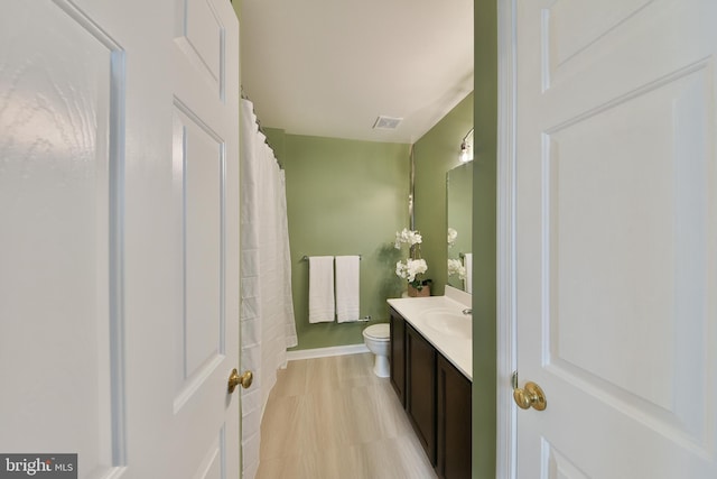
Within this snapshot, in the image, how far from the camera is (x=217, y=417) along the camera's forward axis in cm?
64

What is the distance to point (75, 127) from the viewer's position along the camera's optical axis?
29cm

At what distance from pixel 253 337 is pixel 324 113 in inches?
74.4

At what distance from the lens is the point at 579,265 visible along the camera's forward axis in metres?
0.54

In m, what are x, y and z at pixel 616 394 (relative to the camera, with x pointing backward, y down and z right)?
(-0.47, 0.30, 0.49)

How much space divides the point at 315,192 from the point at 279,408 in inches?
78.7

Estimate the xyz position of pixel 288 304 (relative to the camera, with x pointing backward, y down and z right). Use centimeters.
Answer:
(-242, 64, -68)

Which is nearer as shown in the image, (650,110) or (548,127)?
(650,110)

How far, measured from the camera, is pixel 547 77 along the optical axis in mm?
612

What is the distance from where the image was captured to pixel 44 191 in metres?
0.26

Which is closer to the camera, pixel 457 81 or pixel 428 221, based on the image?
pixel 457 81

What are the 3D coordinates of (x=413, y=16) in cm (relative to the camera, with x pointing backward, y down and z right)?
(-126, -113, 28)

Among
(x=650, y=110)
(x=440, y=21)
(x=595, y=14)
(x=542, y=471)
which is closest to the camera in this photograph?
(x=650, y=110)

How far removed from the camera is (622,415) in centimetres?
46

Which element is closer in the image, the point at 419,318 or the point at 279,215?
the point at 419,318

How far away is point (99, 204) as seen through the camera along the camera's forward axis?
0.32 meters

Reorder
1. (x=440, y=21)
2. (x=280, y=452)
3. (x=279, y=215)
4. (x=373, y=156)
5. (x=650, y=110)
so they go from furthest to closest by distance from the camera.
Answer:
(x=373, y=156) → (x=279, y=215) → (x=280, y=452) → (x=440, y=21) → (x=650, y=110)

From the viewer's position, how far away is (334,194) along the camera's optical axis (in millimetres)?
2750

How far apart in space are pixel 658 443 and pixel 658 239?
34 cm

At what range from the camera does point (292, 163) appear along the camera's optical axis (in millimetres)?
2656

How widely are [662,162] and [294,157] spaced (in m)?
2.65

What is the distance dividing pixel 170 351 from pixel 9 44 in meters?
0.44

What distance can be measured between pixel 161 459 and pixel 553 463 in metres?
0.84
